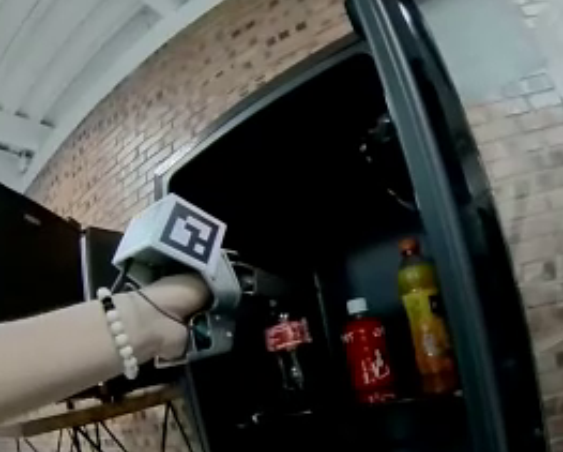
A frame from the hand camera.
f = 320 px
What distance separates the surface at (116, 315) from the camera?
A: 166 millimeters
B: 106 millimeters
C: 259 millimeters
C
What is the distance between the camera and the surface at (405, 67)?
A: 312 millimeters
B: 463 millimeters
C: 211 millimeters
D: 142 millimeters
C
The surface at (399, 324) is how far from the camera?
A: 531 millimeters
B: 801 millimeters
A
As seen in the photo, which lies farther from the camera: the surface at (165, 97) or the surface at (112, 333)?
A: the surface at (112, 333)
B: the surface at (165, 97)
B
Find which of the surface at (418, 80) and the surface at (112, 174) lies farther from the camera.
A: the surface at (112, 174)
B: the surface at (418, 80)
A
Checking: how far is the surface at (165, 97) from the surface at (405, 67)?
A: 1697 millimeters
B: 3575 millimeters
A
